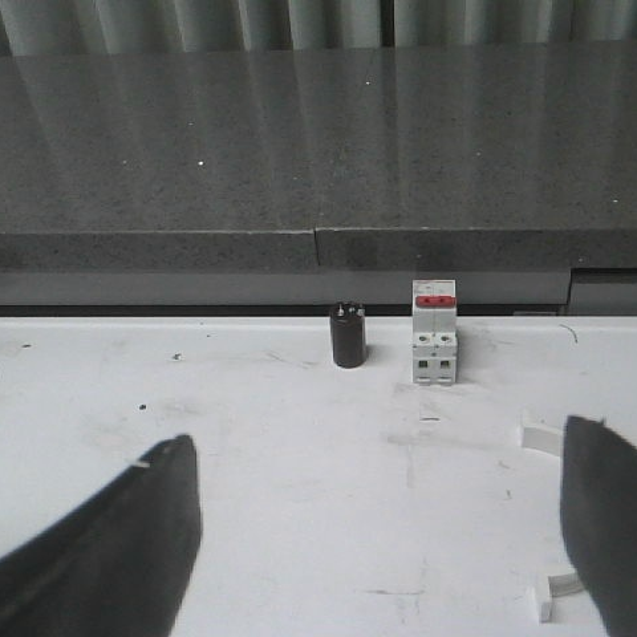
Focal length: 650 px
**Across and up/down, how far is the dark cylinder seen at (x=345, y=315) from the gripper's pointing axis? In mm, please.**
left: 28 mm / down: 128 mm

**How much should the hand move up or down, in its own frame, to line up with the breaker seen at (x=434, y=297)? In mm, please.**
down: 106 mm

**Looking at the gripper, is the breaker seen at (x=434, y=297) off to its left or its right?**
right

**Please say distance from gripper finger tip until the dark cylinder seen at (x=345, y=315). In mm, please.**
426 mm

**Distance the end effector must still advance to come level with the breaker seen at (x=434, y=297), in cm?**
38.7 cm

